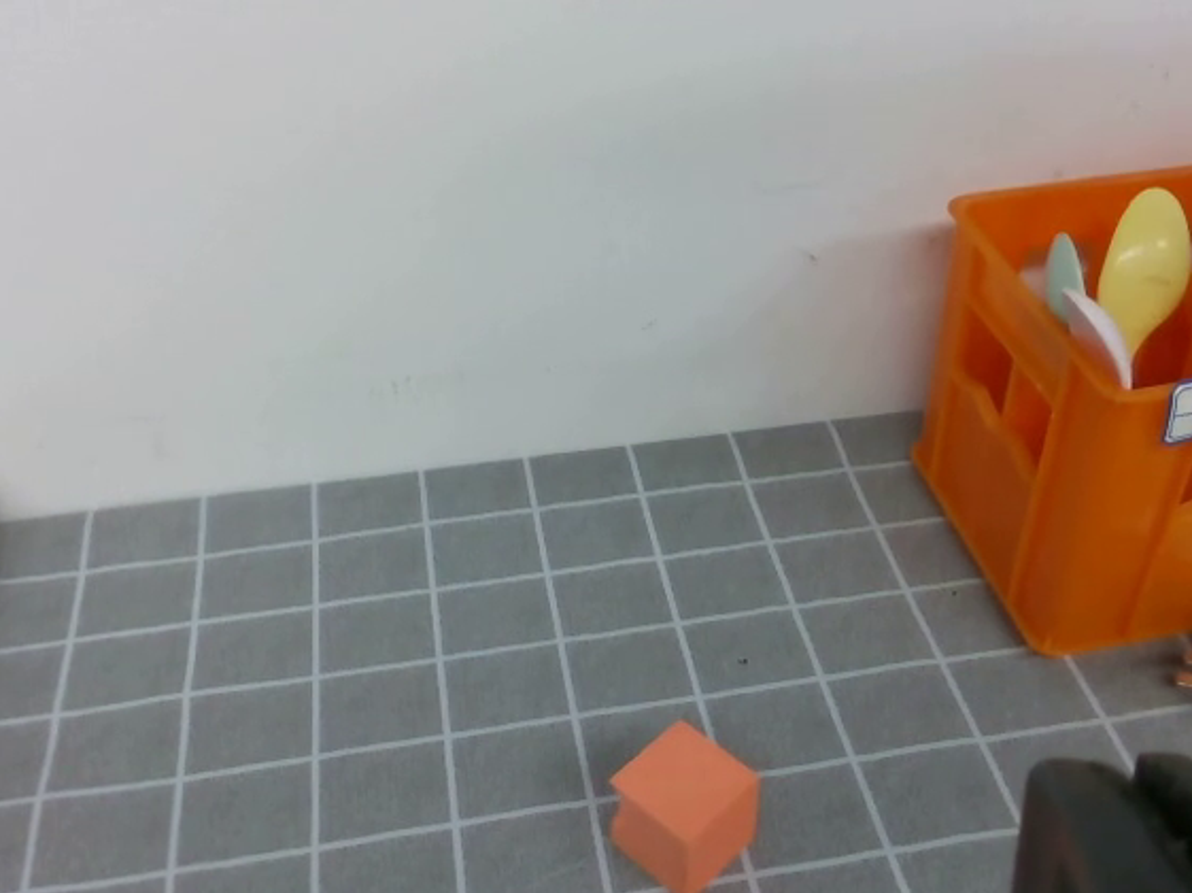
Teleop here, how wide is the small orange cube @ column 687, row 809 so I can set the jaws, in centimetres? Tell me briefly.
About 5.2 cm.
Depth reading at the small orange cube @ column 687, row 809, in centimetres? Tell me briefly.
Somewhere near 42.7 cm.
